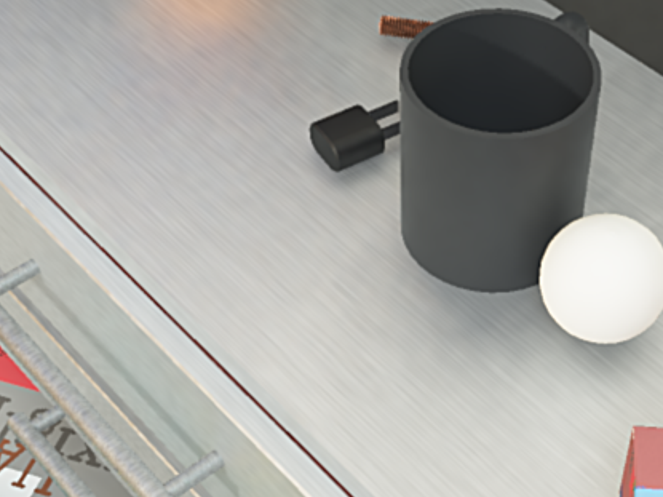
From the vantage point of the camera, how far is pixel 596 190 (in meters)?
0.581

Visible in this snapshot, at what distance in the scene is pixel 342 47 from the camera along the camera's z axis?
65.4 centimetres

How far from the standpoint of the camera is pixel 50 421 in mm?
714

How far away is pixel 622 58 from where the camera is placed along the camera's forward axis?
64.1cm

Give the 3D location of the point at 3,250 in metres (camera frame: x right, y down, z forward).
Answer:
(-0.160, 0.001, 0.681)

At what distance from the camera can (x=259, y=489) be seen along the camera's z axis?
1.791ft

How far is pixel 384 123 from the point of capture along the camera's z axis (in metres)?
0.616

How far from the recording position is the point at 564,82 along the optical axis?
1.769ft

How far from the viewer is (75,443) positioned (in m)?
0.779

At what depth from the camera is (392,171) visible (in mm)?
594
